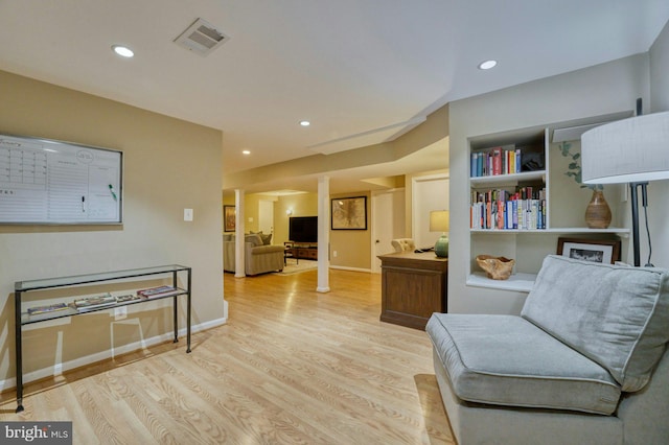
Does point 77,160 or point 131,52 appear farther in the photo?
point 77,160

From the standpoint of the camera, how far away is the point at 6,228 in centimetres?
196

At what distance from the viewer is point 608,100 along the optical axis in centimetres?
197

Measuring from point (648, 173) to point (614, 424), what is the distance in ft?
3.72

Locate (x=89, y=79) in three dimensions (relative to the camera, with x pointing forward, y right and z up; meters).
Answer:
(2.08, -1.79, 1.04)

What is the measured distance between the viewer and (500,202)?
2.41 meters

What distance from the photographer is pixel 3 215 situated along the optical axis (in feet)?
6.31

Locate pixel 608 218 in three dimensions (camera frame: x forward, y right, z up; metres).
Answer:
(2.04, 1.96, 0.03)

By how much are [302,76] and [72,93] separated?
1808mm

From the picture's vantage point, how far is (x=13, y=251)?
1.98 metres

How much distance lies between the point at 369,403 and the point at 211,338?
176 centimetres

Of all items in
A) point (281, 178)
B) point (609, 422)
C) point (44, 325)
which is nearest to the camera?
point (609, 422)

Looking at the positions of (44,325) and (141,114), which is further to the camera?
(141,114)

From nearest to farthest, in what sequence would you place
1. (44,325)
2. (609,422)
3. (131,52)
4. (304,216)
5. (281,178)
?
(609,422)
(131,52)
(44,325)
(281,178)
(304,216)

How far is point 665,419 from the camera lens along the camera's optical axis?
1.14 meters

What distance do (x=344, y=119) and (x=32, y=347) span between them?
3.14 meters

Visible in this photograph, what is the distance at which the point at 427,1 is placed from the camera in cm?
138

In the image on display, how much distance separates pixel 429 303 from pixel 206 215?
256 cm

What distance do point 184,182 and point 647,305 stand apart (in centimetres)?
338

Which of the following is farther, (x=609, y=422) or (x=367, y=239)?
(x=367, y=239)

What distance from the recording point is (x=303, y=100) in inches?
97.7

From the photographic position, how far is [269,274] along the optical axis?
631 centimetres

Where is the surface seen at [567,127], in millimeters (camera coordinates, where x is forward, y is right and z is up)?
(2225, 1817, 739)
